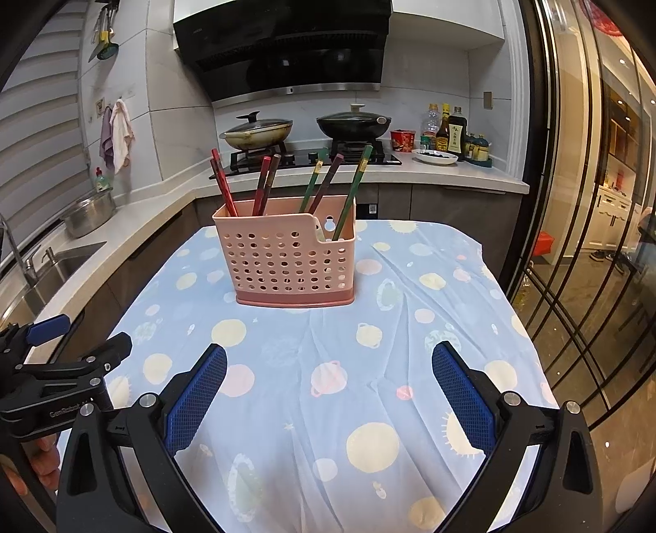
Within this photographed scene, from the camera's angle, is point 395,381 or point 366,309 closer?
point 395,381

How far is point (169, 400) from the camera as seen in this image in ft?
0.220

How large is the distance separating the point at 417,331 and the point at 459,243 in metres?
0.286

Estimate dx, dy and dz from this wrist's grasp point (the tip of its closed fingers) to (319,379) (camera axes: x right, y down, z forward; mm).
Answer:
(-13, 80, 142)

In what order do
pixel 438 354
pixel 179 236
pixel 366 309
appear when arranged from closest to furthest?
1. pixel 438 354
2. pixel 366 309
3. pixel 179 236

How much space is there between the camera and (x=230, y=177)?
0.861 metres

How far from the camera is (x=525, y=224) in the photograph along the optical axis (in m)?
0.849

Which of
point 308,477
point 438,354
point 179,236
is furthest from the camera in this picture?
point 179,236

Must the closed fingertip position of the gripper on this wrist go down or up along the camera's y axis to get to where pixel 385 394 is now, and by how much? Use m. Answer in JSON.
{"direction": "down", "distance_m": 0.092}

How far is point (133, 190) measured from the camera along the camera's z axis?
2.608ft

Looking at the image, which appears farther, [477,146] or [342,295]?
[477,146]

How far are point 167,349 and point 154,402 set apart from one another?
300 mm

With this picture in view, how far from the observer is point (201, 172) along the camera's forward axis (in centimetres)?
104.4

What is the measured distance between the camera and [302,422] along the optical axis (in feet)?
0.751

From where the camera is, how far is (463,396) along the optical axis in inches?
3.10

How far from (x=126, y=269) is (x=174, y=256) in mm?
168

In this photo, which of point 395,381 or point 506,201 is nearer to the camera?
point 395,381

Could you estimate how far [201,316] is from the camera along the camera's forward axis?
354 mm

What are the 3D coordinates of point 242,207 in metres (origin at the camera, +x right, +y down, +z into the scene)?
(-0.126, -0.099, 0.345)

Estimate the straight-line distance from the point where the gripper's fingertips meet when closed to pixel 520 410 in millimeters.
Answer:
95

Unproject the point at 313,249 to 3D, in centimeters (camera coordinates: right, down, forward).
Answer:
(-2.0, -3.2, 31.8)

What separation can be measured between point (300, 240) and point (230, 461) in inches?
10.40

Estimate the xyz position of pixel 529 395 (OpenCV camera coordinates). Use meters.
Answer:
(0.247, 0.147, 0.214)

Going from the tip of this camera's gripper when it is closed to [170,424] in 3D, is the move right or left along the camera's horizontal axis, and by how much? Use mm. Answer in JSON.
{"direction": "left", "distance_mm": 51}

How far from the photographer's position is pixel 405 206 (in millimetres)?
854

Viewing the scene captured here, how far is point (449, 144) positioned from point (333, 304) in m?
1.039

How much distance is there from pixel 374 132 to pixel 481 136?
539mm
